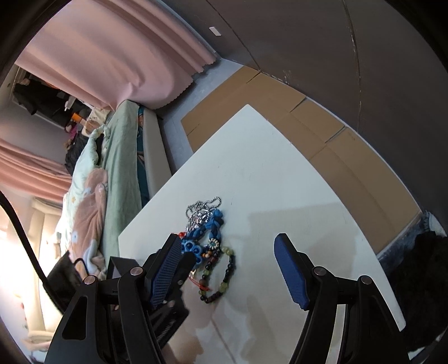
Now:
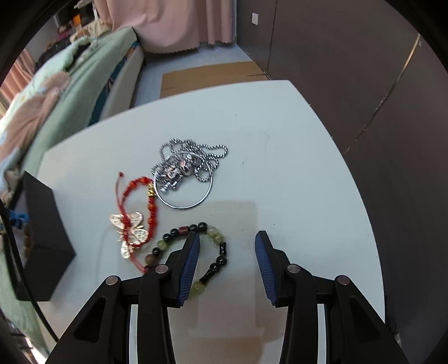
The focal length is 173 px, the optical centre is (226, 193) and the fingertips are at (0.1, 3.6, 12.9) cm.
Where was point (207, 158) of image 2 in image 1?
[210, 210]
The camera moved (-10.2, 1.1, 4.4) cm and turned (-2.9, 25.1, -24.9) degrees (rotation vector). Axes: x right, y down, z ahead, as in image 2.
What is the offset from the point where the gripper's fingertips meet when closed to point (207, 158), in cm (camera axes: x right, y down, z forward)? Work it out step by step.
Same point in image 1: (210, 210)
Lens distortion: small
Corrected for the turn = (210, 210) rotated by (2.9, -25.1, 24.9) degrees = (122, 176)
Shift in x = 122 - 207 = -85 px
Pixels from centre = 122 - 226 = -104 px
Depth = (focal length × move right - pixels from centre × move ahead) / shift = (173 × (-10.2) - (-104) × 4.4) / (-85) = (-1764.6 - (-457.6)) / (-85) = -1307 / (-85) = 15.4 cm
Right of the camera = (x - centre x) × depth / focal length = (207 - 226) × 15.4 / 173 = -1.7 cm
Down from the camera = (y - centre y) × depth / focal length = (158 - 193) × 15.4 / 173 = -3.1 cm
Offset = (right, down, depth) - fingertips = (-1.7, -3.1, 15.4) - (0.1, 3.6, 12.9) = (-1.8, -6.7, 2.5) cm
Would the fingertips close on that exact spot? no
